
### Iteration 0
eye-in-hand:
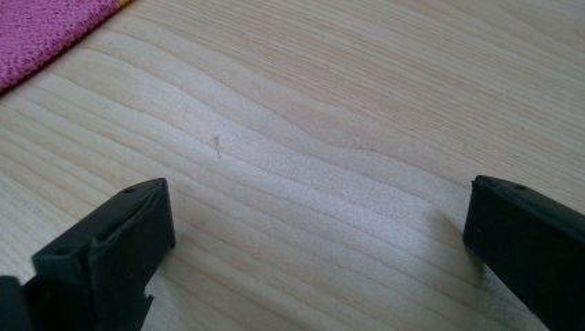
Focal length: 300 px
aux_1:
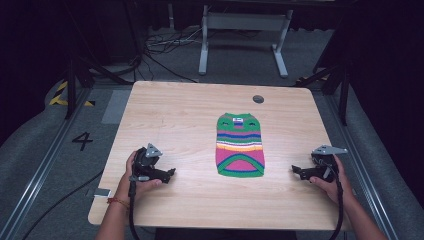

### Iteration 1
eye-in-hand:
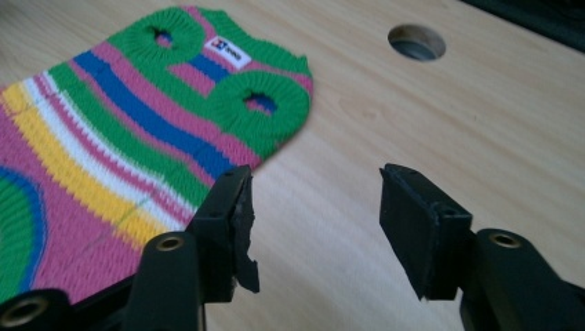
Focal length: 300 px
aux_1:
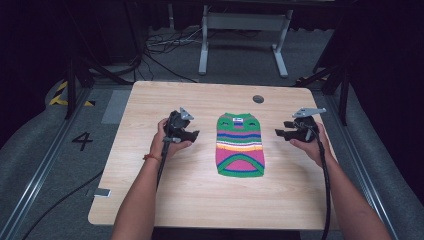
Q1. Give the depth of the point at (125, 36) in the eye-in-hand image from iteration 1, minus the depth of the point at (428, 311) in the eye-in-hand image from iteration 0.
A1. 0.147 m.

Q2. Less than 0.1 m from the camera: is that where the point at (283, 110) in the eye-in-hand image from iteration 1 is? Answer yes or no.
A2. No.

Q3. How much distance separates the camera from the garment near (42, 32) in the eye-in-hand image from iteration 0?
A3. 0.135 m.

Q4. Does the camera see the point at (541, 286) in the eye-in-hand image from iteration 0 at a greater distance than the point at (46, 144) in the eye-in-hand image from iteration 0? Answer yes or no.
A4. No.

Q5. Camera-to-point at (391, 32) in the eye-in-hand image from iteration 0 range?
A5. 0.137 m.

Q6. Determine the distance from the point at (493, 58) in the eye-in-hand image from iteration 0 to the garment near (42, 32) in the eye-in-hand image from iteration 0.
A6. 0.202 m.

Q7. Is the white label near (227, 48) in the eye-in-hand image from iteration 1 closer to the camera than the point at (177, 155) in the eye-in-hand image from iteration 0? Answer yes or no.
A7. No.

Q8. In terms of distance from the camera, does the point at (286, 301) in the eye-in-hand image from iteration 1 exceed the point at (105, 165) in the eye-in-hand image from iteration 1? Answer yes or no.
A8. No.

